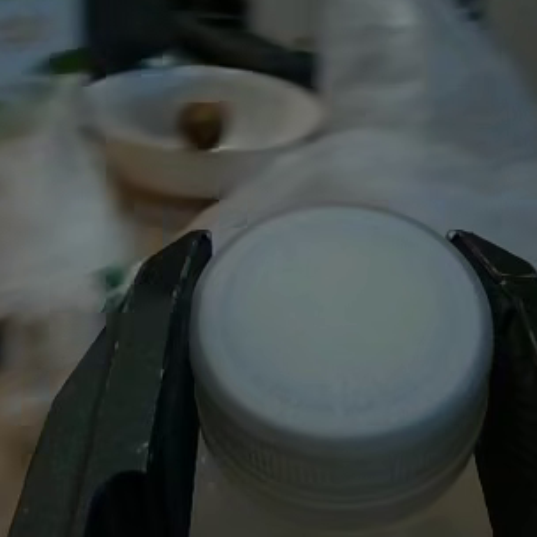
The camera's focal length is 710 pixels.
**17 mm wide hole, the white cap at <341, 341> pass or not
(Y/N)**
N.

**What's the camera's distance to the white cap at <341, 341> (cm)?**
About 8.1 cm.

